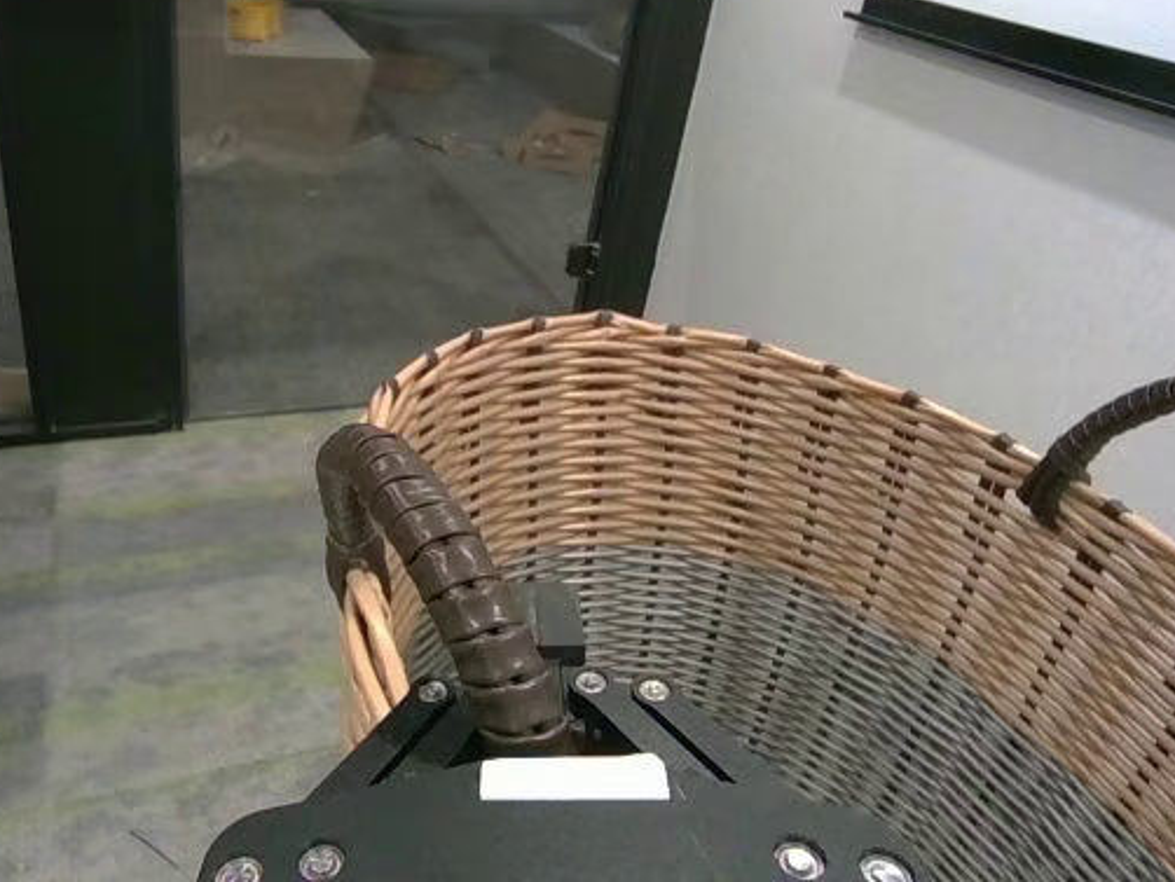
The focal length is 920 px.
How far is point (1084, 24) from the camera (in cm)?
115.7
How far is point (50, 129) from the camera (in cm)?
156.1
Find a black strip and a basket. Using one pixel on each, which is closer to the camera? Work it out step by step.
Black strip: pixel (668, 26), depth: about 184.4 cm
Basket: pixel (782, 536), depth: about 33.9 cm
Compare the depths: 33.9 < 184.4
Closer to the camera: basket
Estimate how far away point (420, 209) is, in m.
1.917
